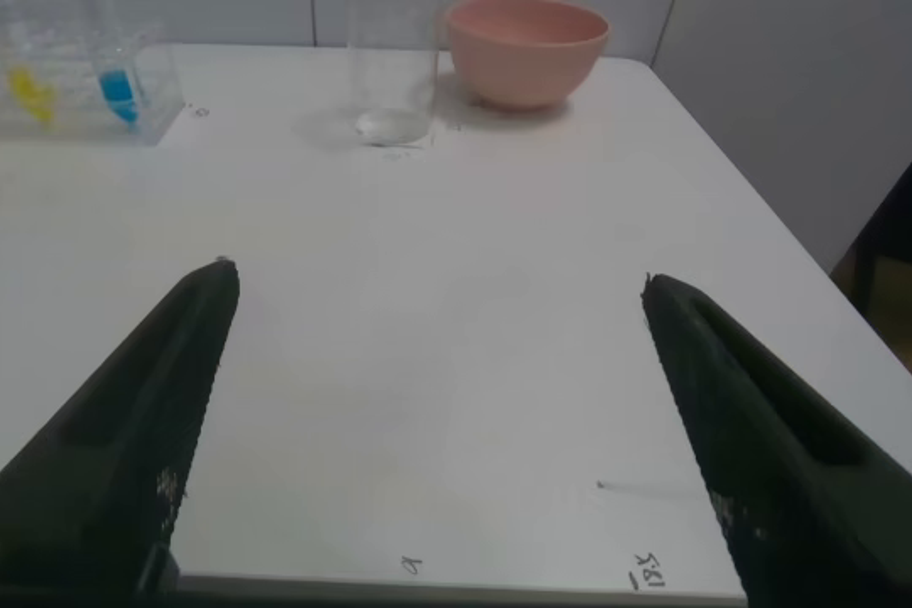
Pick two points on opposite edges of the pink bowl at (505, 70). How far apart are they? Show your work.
Physical size ≈ 12.4 cm
Opposite edges: (453, 54), (598, 54)
Size in pixels = 598 - 453 = 145 px
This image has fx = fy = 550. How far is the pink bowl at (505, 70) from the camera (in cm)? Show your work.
Distance = focal length × physical size / size in pixels = 550 × 12.4 / 145 = 47.0 cm
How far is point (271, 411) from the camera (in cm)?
26.6
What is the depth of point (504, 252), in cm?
36.2
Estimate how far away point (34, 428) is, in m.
0.255
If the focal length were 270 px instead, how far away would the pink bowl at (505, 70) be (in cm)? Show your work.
Distance = focal length × physical size / size in pixels = 270 × 12.4 / 145 = 23.1 cm
